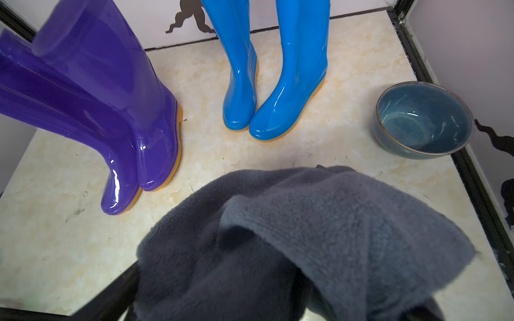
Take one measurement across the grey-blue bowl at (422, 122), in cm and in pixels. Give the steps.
Actual size ~ 14.2 cm
Edges: (418, 159), (429, 83)
Size in pixels = sqrt((429 - 418)**2 + (159 - 83)**2) = 77 px
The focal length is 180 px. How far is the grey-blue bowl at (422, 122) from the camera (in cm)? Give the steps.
Distance = focal length * actual size / size in pixels = 180 * 14.2 / 77 = 33.2 cm
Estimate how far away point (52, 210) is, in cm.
45.8
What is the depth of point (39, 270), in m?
0.40
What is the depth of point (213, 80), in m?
0.54
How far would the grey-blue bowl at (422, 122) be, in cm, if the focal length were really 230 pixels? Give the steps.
Distance = focal length * actual size / size in pixels = 230 * 14.2 / 77 = 42.4 cm
